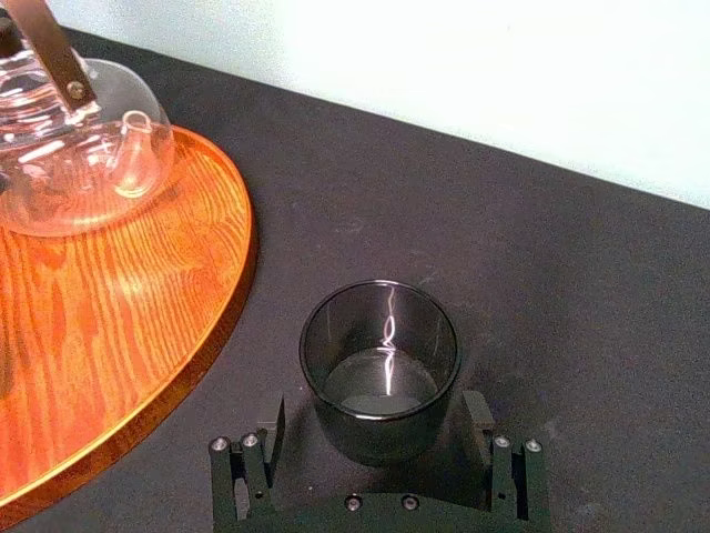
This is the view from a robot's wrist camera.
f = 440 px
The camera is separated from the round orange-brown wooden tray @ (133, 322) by 25.9cm.
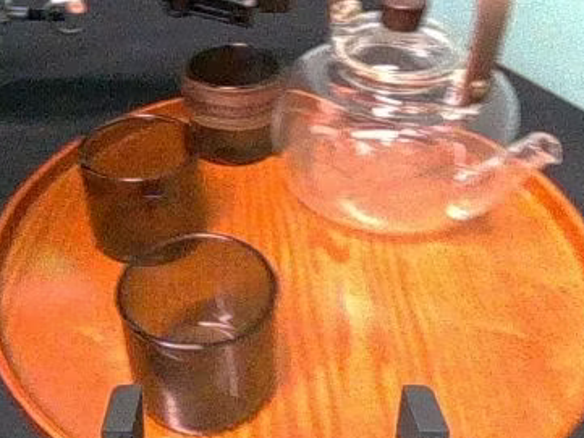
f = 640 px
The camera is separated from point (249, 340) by 24.2cm.
